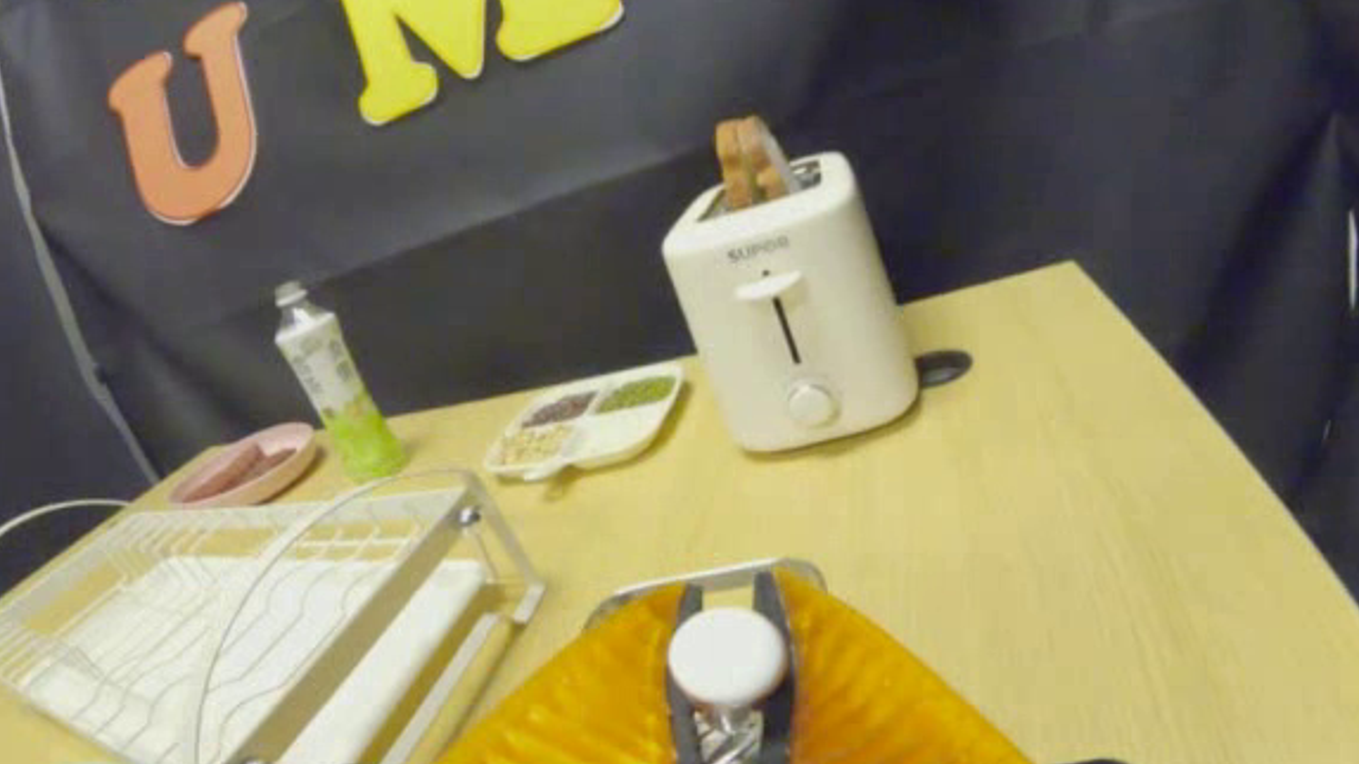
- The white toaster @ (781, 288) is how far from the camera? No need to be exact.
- 40 cm
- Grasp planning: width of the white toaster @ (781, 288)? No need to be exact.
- 12 cm
